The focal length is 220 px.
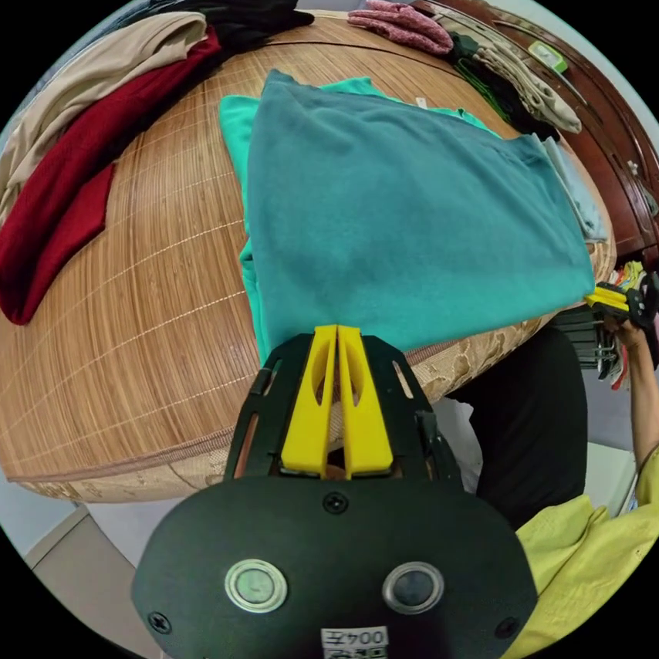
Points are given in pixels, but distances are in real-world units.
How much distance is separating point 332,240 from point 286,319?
0.231 ft

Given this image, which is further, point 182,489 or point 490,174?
point 490,174

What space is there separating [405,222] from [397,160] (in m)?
0.08

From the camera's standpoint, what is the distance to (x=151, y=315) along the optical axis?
0.16 m

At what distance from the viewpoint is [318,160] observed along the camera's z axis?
164 mm

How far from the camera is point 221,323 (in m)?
0.17

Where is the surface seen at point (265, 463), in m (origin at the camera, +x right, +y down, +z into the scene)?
(-0.020, 0.041, 0.058)

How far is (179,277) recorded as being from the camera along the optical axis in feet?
0.54

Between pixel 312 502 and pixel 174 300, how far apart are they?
0.19m

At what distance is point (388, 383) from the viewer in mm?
86

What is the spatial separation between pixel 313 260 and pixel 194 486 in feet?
0.79

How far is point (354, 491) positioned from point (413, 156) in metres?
0.28

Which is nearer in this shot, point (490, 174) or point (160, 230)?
point (160, 230)

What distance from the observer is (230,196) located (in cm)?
18.2

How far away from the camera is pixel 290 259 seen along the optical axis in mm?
154

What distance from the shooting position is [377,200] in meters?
0.17

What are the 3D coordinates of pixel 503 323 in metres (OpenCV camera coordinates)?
(0.192, -0.007, 0.194)

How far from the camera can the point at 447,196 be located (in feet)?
0.61

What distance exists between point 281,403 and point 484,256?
0.787 feet

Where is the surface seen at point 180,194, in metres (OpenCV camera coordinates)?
(-0.157, -0.143, 0.172)
